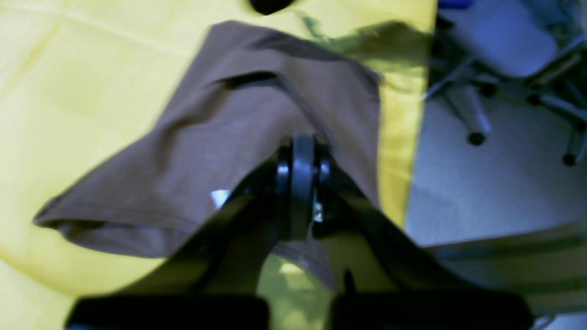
* **point (x=445, y=132) range from camera (centimetres):** 123
* **distance from camera to point (x=33, y=234) (centimetres):** 17
* **estimated depth of point (x=327, y=184) (centimetres):** 9
* **depth to point (x=278, y=23) (centimetres):** 30
* **point (x=218, y=124) distance to camera (centimetres):** 22
* **point (x=182, y=112) camera range (centimetres):** 21
* **dist point (x=182, y=112) to point (x=218, y=124) (centimetres):** 3
* **lens-to-point (x=380, y=222) distance (centimetres):** 7
